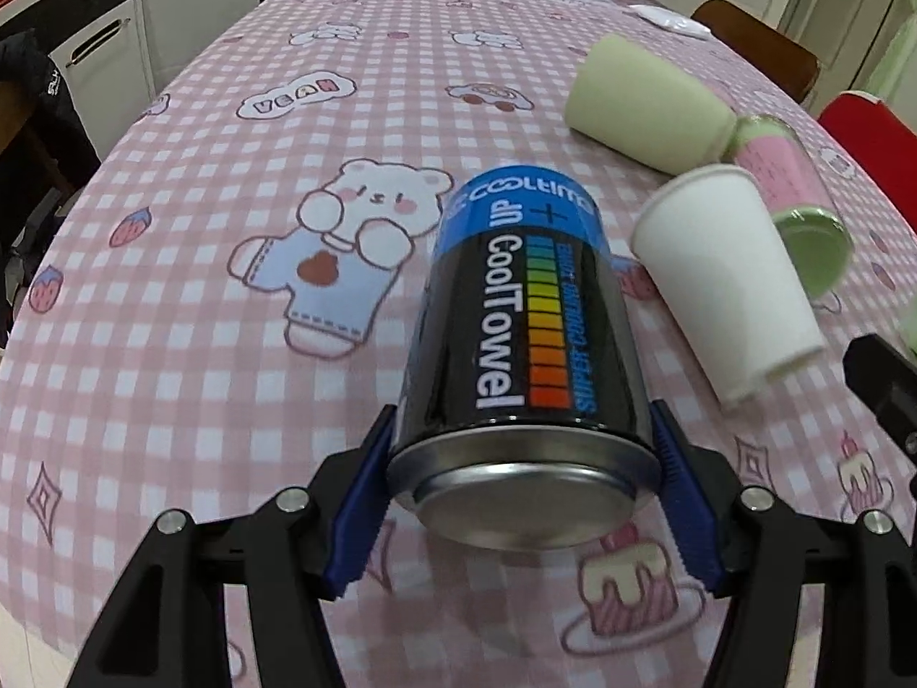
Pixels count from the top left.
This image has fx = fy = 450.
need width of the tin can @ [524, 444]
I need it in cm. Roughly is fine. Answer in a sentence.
The width across the tin can @ [524, 444] works out to 6 centimetres.
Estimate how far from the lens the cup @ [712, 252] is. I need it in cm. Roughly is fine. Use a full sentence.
The camera's distance to the cup @ [712, 252] comes out to 17 centimetres.
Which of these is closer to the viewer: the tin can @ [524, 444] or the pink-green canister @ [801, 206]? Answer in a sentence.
The tin can @ [524, 444] and the pink-green canister @ [801, 206] differ in depth, and the closer of them is the tin can.
